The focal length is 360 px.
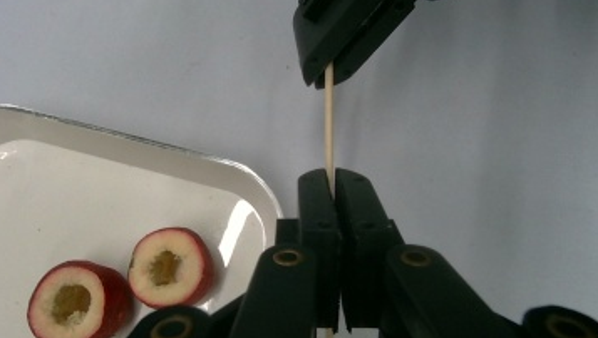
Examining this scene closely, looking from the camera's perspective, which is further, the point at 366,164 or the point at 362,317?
the point at 366,164

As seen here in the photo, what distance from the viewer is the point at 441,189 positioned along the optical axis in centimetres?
15.3

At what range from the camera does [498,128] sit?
0.160m

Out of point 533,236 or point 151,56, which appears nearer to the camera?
point 533,236

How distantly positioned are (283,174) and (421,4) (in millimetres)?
109

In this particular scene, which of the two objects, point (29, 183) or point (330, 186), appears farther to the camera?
point (29, 183)

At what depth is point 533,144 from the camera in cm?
15.8

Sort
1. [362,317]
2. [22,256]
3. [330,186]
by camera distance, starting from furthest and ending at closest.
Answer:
[22,256] → [330,186] → [362,317]

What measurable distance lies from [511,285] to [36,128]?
0.668 feet

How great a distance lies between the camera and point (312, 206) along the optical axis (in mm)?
86

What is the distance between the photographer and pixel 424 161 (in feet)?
0.513

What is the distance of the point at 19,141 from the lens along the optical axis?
0.157 m

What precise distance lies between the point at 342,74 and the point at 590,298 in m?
0.128

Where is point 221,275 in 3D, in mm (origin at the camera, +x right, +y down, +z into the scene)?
(-30, 42, 141)

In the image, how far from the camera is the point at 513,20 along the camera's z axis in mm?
176

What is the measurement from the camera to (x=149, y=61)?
0.173m

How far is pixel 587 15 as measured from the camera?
17.6 cm

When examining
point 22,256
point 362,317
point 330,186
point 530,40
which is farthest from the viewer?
point 530,40

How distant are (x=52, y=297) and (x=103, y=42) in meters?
0.120

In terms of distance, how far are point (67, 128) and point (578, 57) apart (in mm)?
226

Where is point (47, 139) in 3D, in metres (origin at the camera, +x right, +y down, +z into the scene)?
(-0.109, -0.013, 0.155)

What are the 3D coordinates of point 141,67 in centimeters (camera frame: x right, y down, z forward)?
(-7.5, -4.8, 17.2)
